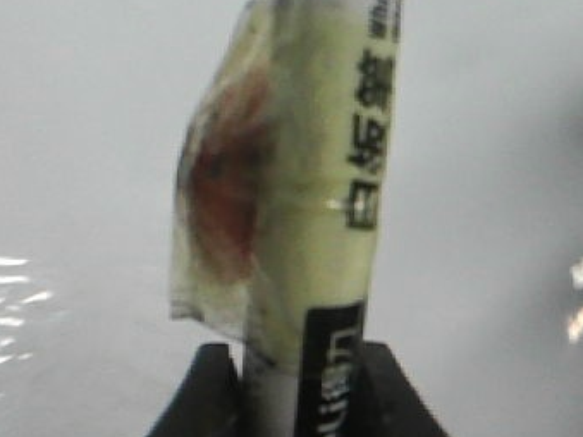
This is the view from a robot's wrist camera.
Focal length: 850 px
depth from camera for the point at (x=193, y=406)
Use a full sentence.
Seen from the camera, the point at (x=193, y=406) lies at a depth of 9.4 cm.
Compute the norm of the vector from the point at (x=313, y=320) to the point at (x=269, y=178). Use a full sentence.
A string stretched from the point at (x=313, y=320) to the point at (x=269, y=178) would measure 1.5 cm.
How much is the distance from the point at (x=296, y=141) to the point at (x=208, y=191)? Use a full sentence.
The vector from the point at (x=296, y=141) to the point at (x=208, y=191) has a length of 2.0 cm.
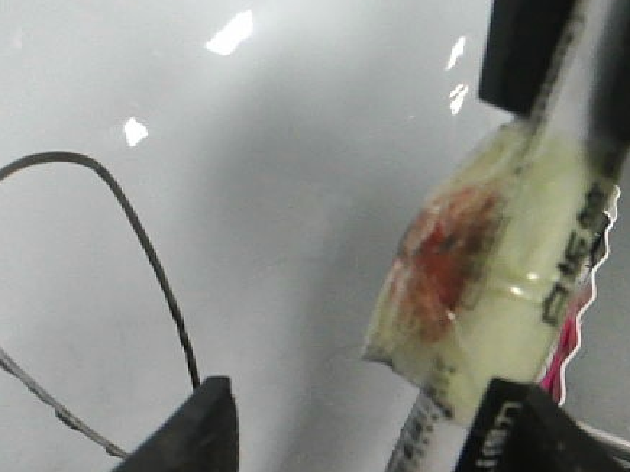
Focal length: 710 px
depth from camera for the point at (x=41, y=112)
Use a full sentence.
Seen from the camera, the point at (x=41, y=112) lies at a depth of 18.9 cm.
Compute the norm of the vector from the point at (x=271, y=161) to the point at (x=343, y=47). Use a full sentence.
A string stretched from the point at (x=271, y=161) to the point at (x=343, y=47) would measure 6.0 cm.
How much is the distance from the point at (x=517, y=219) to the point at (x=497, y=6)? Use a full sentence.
The vector from the point at (x=517, y=219) to the point at (x=497, y=6) has a length of 2.5 cm.
